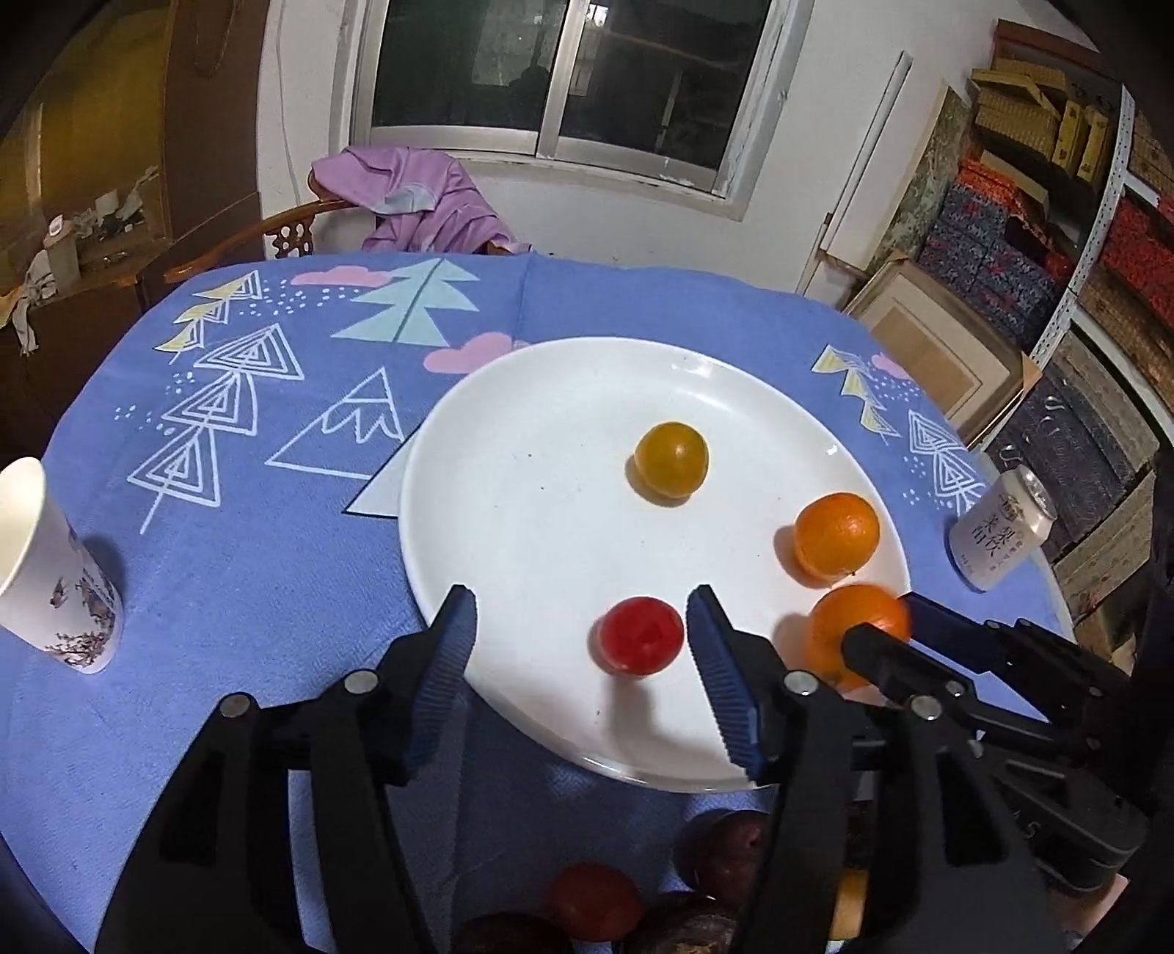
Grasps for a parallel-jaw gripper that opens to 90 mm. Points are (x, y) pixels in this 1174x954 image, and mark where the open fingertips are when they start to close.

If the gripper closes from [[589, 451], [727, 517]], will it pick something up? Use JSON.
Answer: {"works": true}

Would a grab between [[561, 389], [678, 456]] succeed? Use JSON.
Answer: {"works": false, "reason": "finger_hits_object"}

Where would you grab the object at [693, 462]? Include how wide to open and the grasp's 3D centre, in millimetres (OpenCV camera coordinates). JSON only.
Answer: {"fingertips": [[611, 456], [710, 503]], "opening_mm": 57, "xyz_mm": [42, -2, 230]}

